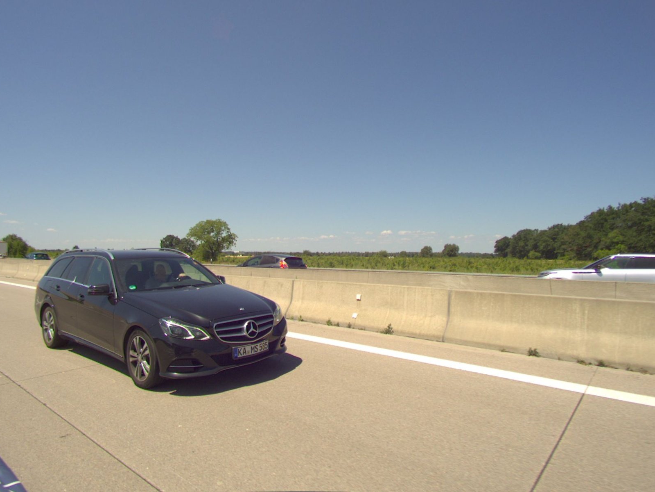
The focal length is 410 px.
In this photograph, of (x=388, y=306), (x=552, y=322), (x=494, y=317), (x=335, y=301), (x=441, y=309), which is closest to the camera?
(x=552, y=322)

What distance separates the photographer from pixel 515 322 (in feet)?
20.2

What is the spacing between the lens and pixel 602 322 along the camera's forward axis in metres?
5.53

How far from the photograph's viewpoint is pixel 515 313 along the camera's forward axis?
243 inches

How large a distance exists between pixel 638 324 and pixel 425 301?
9.09 ft

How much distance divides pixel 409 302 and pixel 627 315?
9.75 ft

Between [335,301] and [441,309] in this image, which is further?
[335,301]

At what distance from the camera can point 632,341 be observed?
210 inches

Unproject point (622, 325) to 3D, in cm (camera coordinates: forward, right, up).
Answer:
(540, 371, -97)

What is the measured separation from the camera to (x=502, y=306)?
6.29 meters

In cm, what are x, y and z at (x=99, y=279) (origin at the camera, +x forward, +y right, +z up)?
(702, -405, -59)

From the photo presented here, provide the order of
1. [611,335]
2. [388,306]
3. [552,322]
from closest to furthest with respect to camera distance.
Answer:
[611,335]
[552,322]
[388,306]

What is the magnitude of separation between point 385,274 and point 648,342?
5477mm

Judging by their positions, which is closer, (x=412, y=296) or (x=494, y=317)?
(x=494, y=317)

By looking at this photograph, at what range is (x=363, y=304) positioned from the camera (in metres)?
7.78

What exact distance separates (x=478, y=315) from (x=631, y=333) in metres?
1.84

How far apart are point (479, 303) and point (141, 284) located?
5760 mm

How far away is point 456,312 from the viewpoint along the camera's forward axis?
6628mm

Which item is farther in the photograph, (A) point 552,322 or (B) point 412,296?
(B) point 412,296

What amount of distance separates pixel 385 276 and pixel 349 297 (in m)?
2.35

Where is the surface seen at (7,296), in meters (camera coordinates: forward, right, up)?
(13.43, -11.00, -1.68)

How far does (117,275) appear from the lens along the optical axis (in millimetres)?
7895

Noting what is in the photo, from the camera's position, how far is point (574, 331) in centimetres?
572
